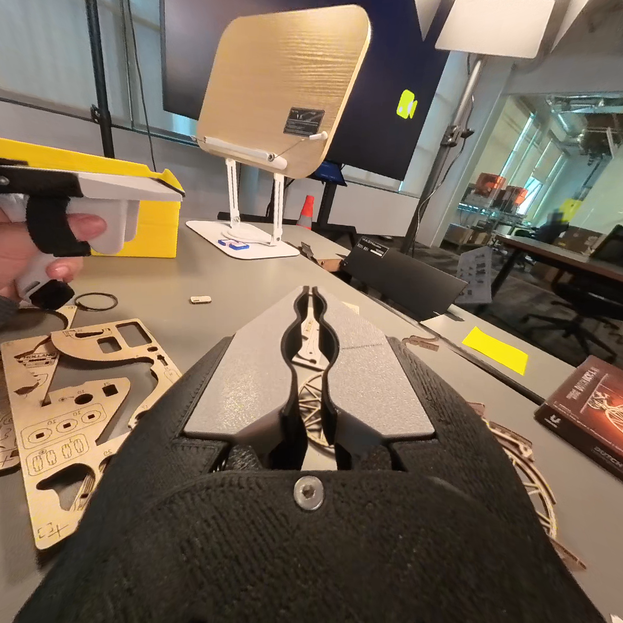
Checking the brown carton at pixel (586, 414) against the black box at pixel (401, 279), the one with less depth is the brown carton.
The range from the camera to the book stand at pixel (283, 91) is 433 millimeters.
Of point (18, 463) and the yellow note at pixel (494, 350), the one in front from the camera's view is point (18, 463).
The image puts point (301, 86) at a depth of 414 millimeters.
